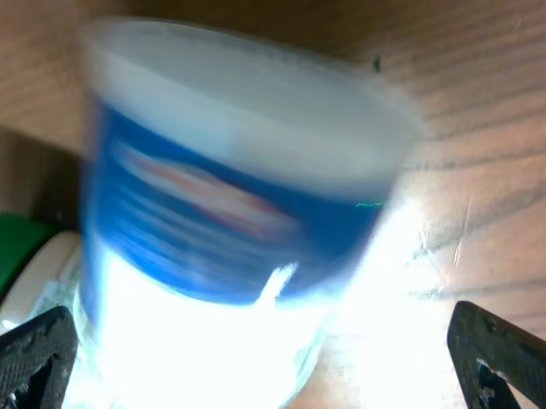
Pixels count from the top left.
<question>checking depth order, the spot at column 383, row 307 or the spot at column 531, row 69 nearer the camera?</question>
<answer>spot at column 531, row 69</answer>
<question>checking depth order, the spot at column 463, row 175 or the spot at column 383, row 331 nearer the camera?</question>
<answer>spot at column 463, row 175</answer>
<question>What depth does the camera see the spot at column 477, row 203 at? Report lengths in mm.</question>
<answer>143</answer>
<question>Which is the far one, the spot at column 393, row 159 or the spot at column 523, row 285?</question>
<answer>spot at column 523, row 285</answer>
